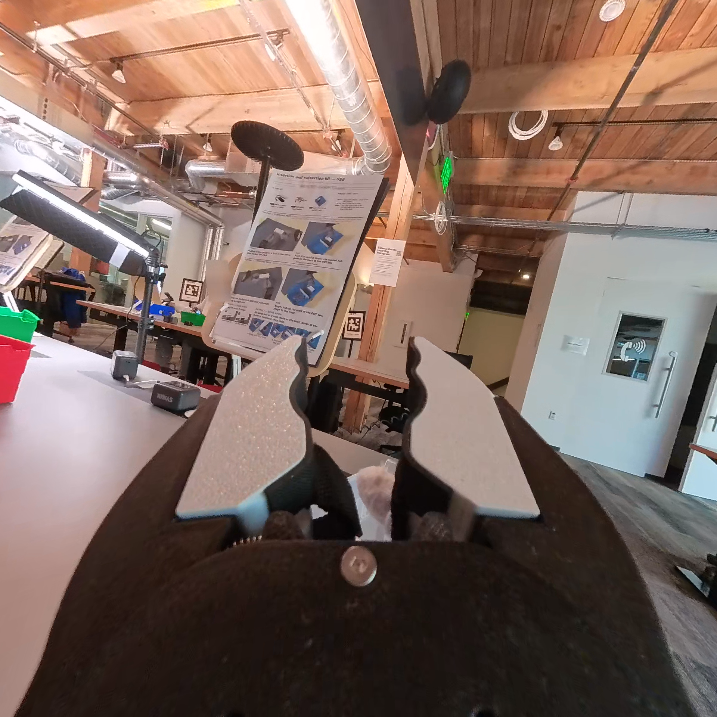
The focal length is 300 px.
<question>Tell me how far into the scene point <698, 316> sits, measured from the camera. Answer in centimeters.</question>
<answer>357cm</answer>
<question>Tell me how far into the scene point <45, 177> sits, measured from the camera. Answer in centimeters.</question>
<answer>485cm</answer>
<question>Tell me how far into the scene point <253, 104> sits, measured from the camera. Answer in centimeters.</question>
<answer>346cm</answer>
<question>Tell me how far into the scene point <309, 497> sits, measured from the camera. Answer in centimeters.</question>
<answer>8cm</answer>
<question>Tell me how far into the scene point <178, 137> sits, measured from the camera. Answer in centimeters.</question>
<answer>467cm</answer>
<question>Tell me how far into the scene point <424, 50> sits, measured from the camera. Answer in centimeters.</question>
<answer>218cm</answer>
